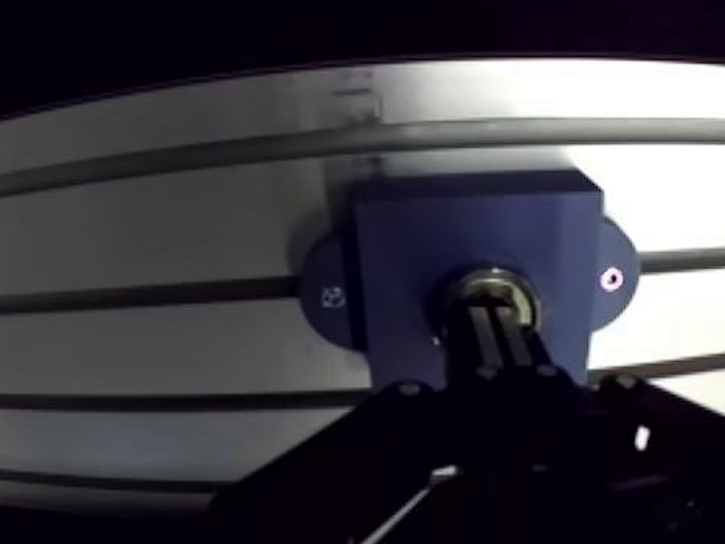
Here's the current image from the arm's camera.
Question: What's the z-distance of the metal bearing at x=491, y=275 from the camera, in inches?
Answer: Close to 6.8 inches.

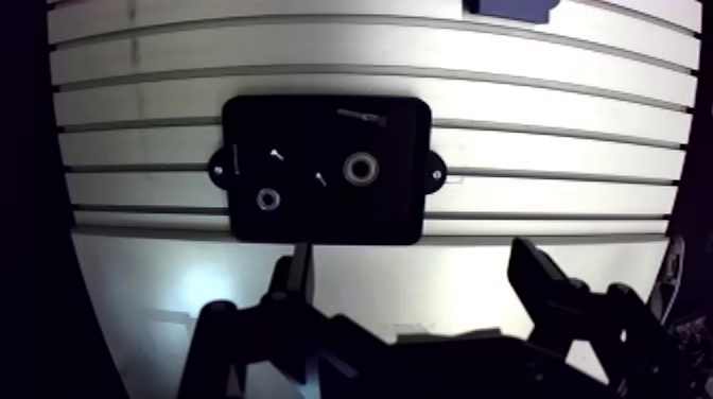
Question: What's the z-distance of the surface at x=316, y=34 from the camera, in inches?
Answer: Close to 14.3 inches.

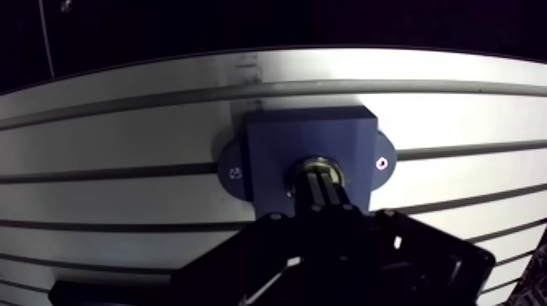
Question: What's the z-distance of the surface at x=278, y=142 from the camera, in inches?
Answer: Close to 6.9 inches.

